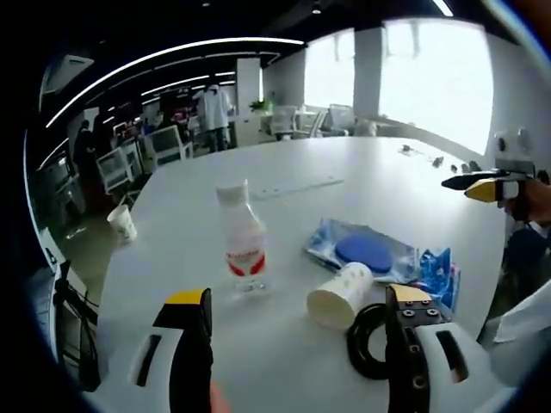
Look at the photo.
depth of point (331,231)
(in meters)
0.358 meters
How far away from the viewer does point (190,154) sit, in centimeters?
222.3 centimeters
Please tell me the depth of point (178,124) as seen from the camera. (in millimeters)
1827 millimeters
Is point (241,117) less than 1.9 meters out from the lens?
No
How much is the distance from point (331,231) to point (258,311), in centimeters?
20.7 centimeters
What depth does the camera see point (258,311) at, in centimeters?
23.4 centimeters
